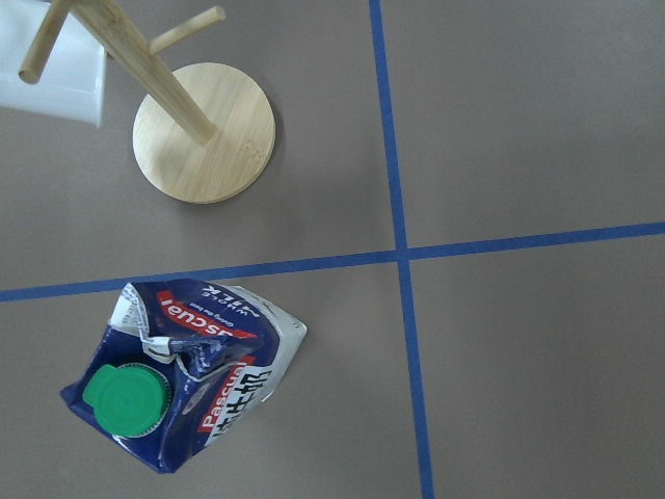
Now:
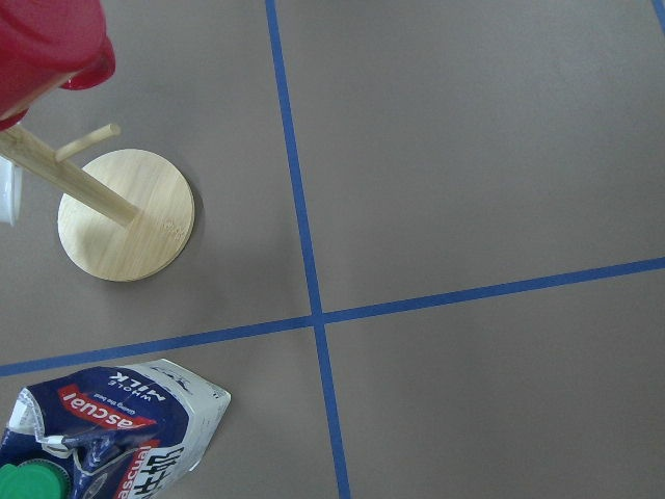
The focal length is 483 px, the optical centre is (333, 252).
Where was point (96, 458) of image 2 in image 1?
[205, 364]
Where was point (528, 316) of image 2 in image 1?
[635, 266]
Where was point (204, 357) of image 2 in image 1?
[280, 286]
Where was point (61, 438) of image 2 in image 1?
[167, 339]
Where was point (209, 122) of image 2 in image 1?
[293, 37]
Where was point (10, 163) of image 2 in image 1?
[103, 52]
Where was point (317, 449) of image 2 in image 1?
[395, 389]
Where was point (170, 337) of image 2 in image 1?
[246, 264]
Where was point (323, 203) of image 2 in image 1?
[414, 130]
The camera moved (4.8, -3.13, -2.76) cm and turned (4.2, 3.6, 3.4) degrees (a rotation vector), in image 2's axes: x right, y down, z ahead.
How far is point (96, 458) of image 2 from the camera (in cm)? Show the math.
Same point in image 1: (205, 364)
Lens distortion: small
With the camera's turn undone = (205, 364) rotated by (-4.2, -3.6, -3.4) degrees = (177, 413)
Shift in x = 177 − 96 = 81 px
Pixels from centre = 177 − 333 = -156 px
Depth = (focal length × move right − pixels from centre × move ahead) / shift = (483 × 4.8 − (-156) × (-2.76)) / 81 = (2318.4 − 430.56) / 81 = 1887.84 / 81 = 23.3 cm
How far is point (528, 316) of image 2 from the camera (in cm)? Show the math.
Same point in image 1: (635, 266)
Lens distortion: small
With the camera's turn undone = (635, 266) rotated by (-4.2, -3.6, -3.4) degrees = (597, 284)
Shift in x = 597 − 528 = 69 px
Pixels from centre = 597 − 333 = 264 px
Depth = (focal length × move right − pixels from centre × move ahead) / shift = (483 × 4.8 − 264 × (-2.76)) / 69 = (2318.4 − (-728.64)) / 69 = 3047.04 / 69 = 44.2 cm
